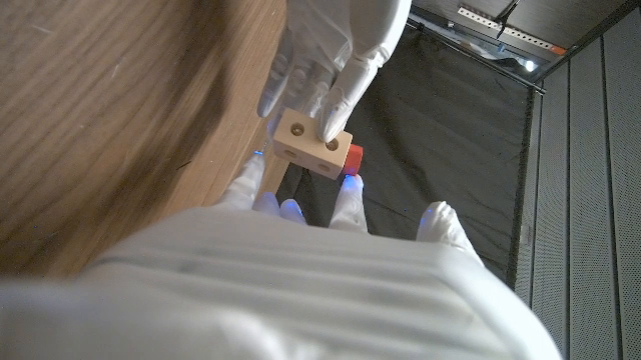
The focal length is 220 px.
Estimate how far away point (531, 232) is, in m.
1.34
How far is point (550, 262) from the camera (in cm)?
119.6
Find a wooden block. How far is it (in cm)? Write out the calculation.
Position in the image: (298, 146)
Edges: (276, 129), (344, 158)
Span in the image = sqrt((344 - 276)^2 + (158 - 129)^2) = 74 px
Physical span ≈ 6.1 cm
Distance = focal length * physical span / span in the image = 220 * 6.1 / 74 = 18.1 cm
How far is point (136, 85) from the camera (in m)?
0.16
